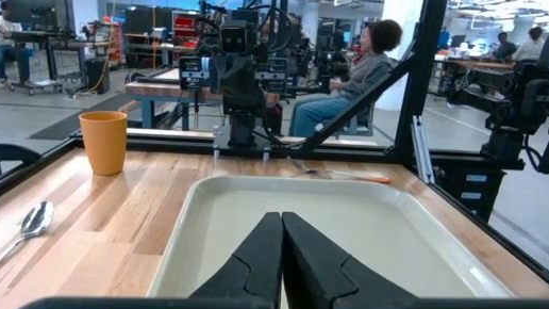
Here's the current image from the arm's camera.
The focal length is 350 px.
Am I right that the surface at (326, 200) is closer to the camera than the surface at (422, 271), or not? Reply YES or NO. -> NO
Am I right that the surface at (61, 233) is closer to the camera than the surface at (62, 75), or not? Reply YES or NO. -> YES
Am I right that the surface at (11, 132) is closer to the camera than the surface at (526, 233), or not? Reply YES or NO. -> NO
how about the surface at (298, 158), is it farther than 2 meters from the camera
Reply YES or NO. -> NO
